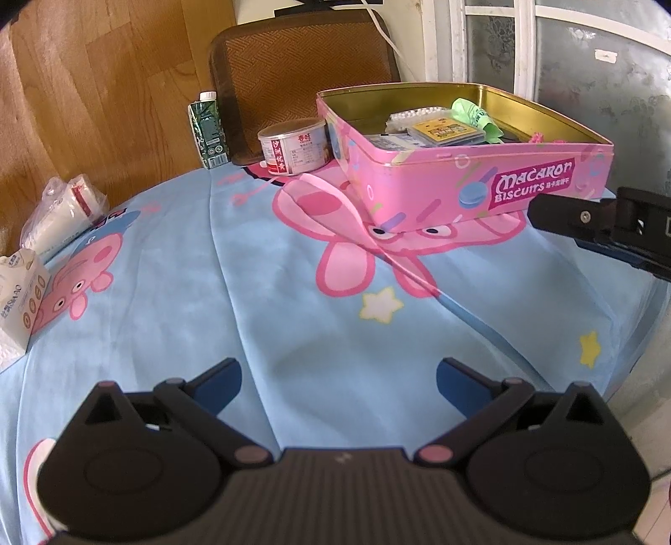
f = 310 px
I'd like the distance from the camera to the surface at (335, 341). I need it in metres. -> It's roughly 0.182 metres from the lens.
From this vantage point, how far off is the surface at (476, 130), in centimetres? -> 25.6 centimetres, roughly.
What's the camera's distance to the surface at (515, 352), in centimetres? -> 16.1 centimetres from the camera.
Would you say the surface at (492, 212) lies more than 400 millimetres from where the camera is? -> No
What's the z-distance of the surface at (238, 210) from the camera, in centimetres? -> The depth is 30.7 centimetres.
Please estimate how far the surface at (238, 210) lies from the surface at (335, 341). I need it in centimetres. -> ~19.8 centimetres
